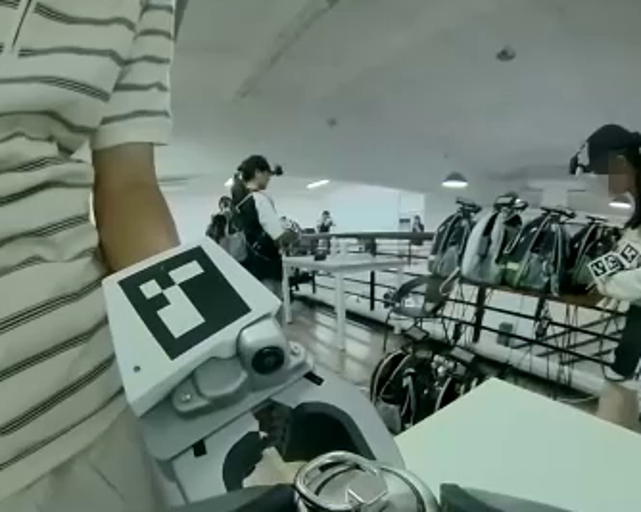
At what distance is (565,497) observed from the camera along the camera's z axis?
0.482ft

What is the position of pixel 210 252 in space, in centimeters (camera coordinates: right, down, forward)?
(-6.5, -0.4, 17.4)

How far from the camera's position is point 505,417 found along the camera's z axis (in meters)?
0.285

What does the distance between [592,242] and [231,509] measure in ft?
6.465

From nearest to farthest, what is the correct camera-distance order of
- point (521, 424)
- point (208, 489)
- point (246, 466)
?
point (208, 489), point (246, 466), point (521, 424)

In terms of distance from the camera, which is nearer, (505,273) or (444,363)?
(444,363)

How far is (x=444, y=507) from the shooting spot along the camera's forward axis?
0.211 ft

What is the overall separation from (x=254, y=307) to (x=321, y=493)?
0.106 metres

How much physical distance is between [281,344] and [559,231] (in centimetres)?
159.6

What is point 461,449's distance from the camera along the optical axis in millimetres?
239

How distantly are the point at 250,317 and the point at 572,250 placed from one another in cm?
186.5

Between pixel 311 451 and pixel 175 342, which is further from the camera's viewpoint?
pixel 311 451

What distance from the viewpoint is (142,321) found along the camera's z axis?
13.5cm

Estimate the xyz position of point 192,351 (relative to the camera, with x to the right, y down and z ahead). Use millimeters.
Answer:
(-64, 44, 134)

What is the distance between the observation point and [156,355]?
12.7cm

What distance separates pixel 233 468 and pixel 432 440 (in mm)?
238

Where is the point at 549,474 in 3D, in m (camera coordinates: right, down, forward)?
(0.230, 0.205, 0.179)

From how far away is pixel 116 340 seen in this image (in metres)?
0.125

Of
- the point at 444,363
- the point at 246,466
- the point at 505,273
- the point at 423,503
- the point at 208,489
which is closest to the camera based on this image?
the point at 423,503

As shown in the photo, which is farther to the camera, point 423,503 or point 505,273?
point 505,273

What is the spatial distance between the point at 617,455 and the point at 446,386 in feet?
3.040

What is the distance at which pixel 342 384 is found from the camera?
0.540ft

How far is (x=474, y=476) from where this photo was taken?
19.8 centimetres
